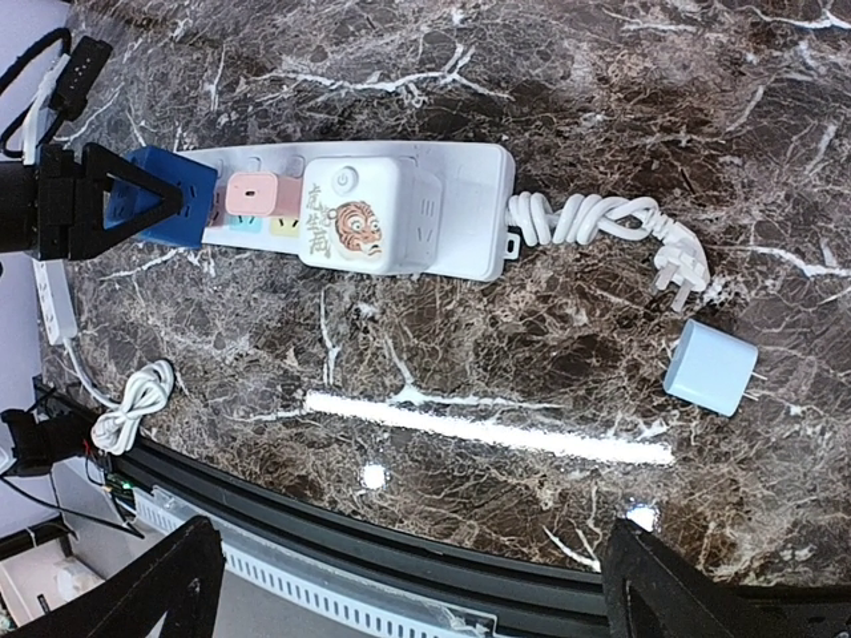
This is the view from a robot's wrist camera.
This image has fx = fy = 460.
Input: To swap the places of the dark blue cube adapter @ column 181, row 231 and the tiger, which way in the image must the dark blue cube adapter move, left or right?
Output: right
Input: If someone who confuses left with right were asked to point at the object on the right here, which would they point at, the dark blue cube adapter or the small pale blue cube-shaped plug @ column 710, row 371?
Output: the dark blue cube adapter
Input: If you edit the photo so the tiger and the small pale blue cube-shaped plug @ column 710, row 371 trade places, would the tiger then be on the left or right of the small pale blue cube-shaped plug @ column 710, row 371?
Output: right
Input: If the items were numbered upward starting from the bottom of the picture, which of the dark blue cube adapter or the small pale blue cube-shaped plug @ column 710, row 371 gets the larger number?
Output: the dark blue cube adapter
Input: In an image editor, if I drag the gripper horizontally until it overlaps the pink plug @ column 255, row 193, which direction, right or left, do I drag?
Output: left
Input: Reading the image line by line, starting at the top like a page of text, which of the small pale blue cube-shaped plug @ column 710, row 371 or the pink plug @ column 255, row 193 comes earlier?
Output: the pink plug
